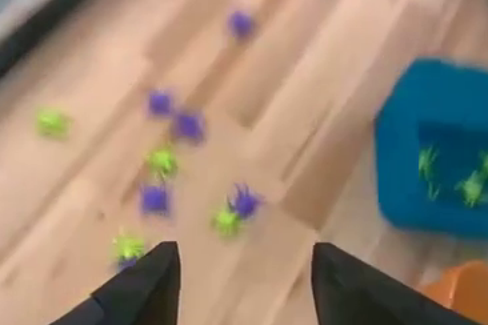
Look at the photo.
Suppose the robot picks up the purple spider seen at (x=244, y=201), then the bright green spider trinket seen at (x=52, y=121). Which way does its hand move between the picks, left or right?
left
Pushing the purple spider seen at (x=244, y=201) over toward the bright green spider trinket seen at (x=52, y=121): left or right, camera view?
left
